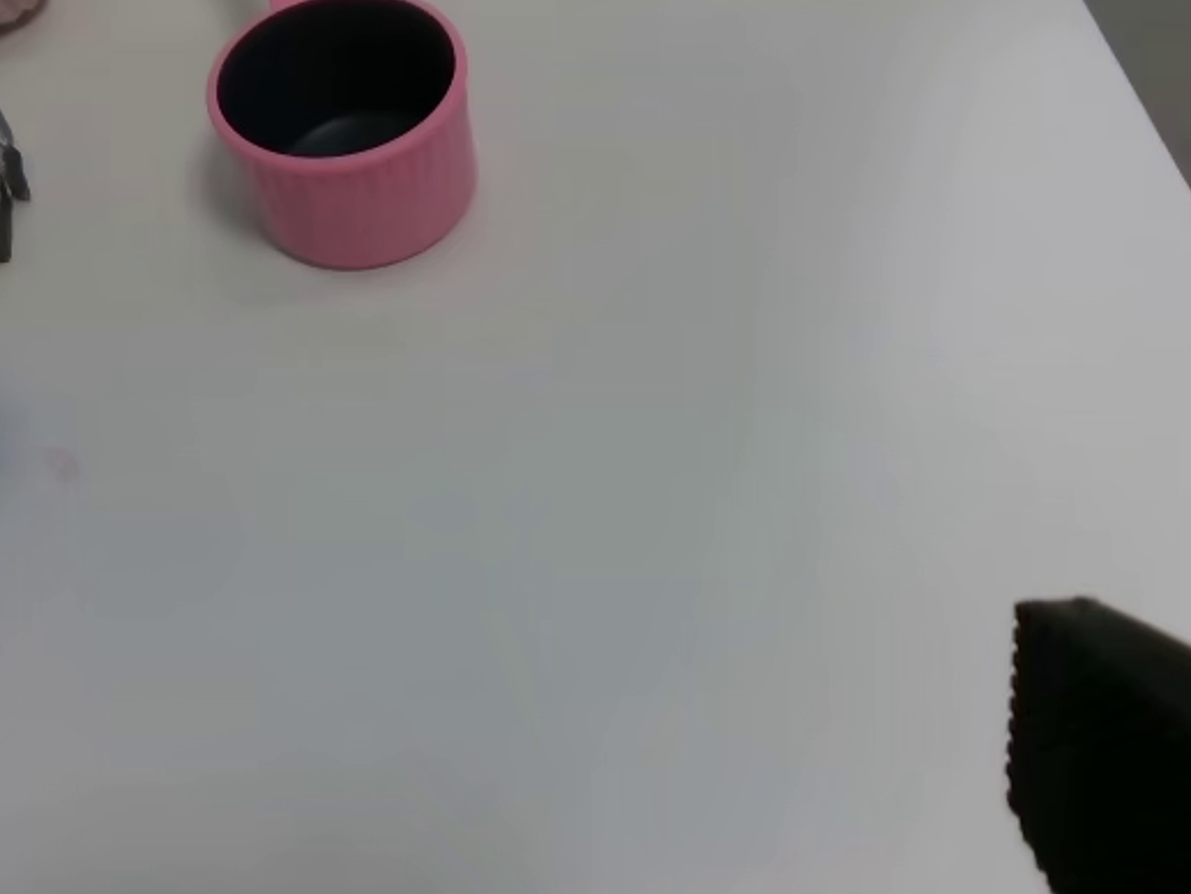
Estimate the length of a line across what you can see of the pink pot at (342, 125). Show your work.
True size ≈ 8.1 cm
Opposite edges: (210, 76), (466, 76)
Size in the image = 466 - 210 = 256 px
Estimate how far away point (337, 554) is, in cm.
38.3
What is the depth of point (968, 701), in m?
0.345
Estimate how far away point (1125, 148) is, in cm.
47.1
